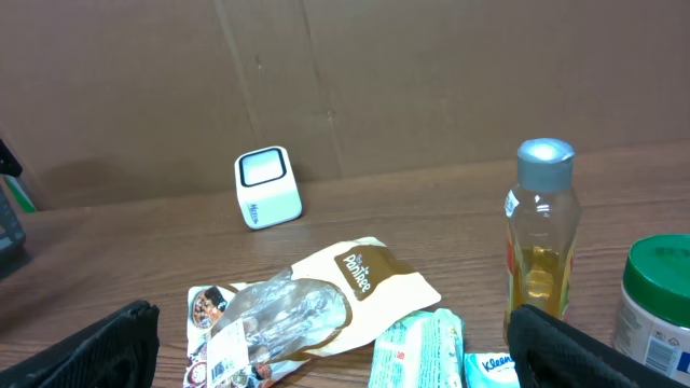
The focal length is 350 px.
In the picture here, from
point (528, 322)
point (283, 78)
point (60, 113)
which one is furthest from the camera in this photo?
point (60, 113)

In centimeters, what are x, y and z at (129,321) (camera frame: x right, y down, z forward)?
(-5.1, 3.1, 8.3)

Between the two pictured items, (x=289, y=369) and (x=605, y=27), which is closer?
(x=289, y=369)

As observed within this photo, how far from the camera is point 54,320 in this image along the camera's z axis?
1.433ft

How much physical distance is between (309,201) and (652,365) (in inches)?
18.14

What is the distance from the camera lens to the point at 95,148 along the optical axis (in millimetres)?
754

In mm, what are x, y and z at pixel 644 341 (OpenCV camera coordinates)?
(193, 95, 222)

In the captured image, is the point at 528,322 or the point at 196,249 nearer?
the point at 528,322

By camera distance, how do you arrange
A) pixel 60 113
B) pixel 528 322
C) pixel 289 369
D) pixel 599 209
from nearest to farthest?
1. pixel 528 322
2. pixel 289 369
3. pixel 599 209
4. pixel 60 113

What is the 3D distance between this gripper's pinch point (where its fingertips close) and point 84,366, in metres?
0.06

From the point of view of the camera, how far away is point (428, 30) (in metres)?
0.52

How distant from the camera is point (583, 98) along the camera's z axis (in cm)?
51.6

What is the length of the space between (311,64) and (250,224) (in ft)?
0.91

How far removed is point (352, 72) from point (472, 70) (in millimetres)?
186

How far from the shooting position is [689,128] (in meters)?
0.51

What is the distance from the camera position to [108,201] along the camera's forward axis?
822mm

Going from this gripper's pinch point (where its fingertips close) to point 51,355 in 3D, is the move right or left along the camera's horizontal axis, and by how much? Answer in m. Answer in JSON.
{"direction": "left", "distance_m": 0.054}

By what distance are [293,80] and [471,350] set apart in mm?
483

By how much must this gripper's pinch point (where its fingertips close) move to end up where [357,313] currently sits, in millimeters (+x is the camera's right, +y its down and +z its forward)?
(14, 71, 210)

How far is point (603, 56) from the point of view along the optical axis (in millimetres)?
486

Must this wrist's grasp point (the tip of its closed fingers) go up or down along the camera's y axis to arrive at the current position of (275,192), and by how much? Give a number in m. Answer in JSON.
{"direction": "up", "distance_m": 0.035}

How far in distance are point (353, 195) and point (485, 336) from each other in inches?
13.00

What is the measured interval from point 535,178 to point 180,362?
345mm

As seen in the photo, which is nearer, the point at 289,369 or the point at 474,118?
the point at 289,369

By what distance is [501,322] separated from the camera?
29.9 cm

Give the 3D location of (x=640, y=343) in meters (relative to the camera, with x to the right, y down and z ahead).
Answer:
(0.193, 0.097, 0.223)

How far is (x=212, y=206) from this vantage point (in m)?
0.66
